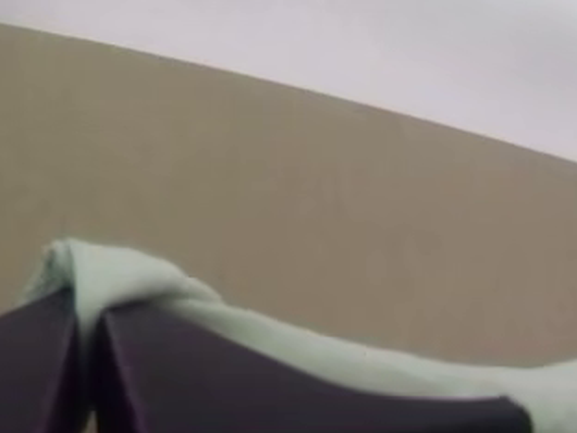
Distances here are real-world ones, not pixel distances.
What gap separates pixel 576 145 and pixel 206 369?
953 mm

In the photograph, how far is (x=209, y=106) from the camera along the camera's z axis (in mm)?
487

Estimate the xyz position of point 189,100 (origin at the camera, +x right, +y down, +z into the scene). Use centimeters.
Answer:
(-7.5, -8.8, 48.0)

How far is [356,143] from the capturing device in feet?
1.795

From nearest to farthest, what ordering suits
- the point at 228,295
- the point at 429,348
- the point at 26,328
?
the point at 26,328 < the point at 228,295 < the point at 429,348

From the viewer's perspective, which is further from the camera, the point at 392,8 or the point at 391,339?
the point at 392,8

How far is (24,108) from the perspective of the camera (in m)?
0.400

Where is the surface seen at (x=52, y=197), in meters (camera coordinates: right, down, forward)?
(-0.143, -0.011, 0.371)

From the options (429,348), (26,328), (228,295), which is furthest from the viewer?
(429,348)

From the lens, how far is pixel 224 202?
17.14 inches

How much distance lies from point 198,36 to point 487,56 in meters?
0.352

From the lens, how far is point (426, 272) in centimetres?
49.3

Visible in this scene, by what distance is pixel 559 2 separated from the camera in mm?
690

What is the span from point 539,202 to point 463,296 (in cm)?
20.6

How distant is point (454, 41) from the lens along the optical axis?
2.312 feet

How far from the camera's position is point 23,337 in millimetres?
72

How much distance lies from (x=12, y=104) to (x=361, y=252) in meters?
0.271

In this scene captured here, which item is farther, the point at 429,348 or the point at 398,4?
the point at 398,4

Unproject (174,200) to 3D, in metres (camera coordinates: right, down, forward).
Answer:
(-0.075, -0.010, 0.415)

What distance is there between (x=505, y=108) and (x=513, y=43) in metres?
0.105

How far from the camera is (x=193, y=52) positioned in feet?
2.118

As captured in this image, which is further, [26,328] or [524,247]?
[524,247]

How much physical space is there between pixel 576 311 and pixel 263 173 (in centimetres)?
34.1
